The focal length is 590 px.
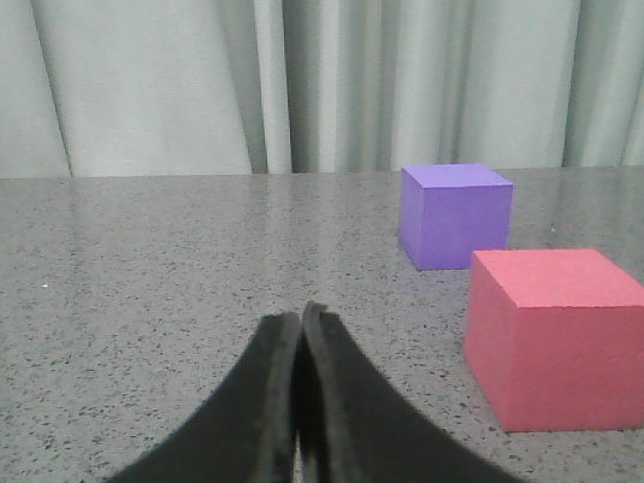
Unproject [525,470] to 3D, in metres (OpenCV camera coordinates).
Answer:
(0.078, 0.088, 0.236)

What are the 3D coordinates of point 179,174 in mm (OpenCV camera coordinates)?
(-159, -75, 651)

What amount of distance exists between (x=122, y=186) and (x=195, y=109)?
0.369 ft

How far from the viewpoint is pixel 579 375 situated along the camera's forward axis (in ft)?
0.815

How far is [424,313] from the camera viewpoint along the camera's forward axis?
35.4cm

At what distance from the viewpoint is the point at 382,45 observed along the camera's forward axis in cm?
63.1

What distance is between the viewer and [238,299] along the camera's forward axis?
0.369 meters

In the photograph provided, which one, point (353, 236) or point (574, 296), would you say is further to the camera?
point (353, 236)

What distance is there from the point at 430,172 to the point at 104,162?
15.10 inches

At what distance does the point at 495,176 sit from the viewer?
0.415 metres

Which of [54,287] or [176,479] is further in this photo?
[54,287]

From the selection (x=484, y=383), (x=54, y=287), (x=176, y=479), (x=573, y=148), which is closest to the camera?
(x=176, y=479)

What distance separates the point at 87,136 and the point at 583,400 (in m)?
0.550

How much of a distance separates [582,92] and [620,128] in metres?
0.059

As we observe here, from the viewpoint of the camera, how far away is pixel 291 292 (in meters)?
0.379

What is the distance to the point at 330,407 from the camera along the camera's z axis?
0.272 ft

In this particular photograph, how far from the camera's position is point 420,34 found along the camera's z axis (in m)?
0.611

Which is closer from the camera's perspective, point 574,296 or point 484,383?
point 574,296

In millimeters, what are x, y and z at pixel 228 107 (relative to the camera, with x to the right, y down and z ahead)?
(-101, -144, 627)

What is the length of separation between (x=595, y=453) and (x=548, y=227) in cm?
27.8

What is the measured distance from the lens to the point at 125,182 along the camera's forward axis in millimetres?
618

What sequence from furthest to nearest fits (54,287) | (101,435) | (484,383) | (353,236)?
(353,236) → (54,287) → (484,383) → (101,435)

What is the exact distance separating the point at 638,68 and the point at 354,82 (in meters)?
0.307
